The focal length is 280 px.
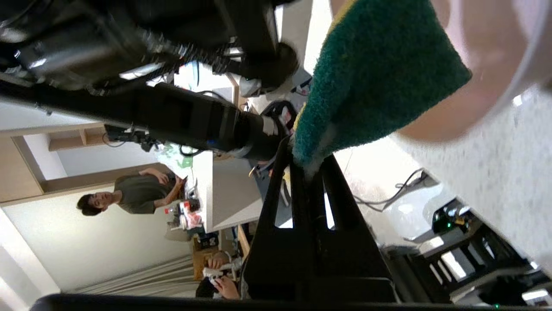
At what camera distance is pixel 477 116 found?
0.691ft

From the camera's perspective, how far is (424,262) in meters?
0.734

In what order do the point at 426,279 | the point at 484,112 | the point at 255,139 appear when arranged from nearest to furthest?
the point at 484,112, the point at 255,139, the point at 426,279

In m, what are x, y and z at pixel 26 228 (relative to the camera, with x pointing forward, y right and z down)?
(3.008, -2.733, 0.813)

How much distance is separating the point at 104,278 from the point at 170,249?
0.892 meters

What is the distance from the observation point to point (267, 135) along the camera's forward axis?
19.26 inches

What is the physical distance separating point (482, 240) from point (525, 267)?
0.110 metres

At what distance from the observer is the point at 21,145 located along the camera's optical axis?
2800 millimetres

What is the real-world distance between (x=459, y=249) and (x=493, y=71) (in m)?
0.809

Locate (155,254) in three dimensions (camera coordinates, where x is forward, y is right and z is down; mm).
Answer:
(3887, -1710, 1408)

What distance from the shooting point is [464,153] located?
0.226m

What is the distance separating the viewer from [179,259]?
4.110 metres

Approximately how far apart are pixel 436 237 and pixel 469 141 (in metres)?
0.883

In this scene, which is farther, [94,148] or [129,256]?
[94,148]

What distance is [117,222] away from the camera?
11.306ft

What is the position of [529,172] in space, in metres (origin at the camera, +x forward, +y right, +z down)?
(0.188, 0.174, 0.013)

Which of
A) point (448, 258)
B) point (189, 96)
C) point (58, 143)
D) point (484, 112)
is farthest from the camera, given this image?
point (58, 143)

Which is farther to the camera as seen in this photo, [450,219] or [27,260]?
[27,260]

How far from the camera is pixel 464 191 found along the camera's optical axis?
0.758 ft

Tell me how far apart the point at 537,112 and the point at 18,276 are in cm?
452.3

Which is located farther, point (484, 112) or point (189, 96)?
point (189, 96)

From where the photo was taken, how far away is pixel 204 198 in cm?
160.7

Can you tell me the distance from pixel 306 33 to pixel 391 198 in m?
0.920
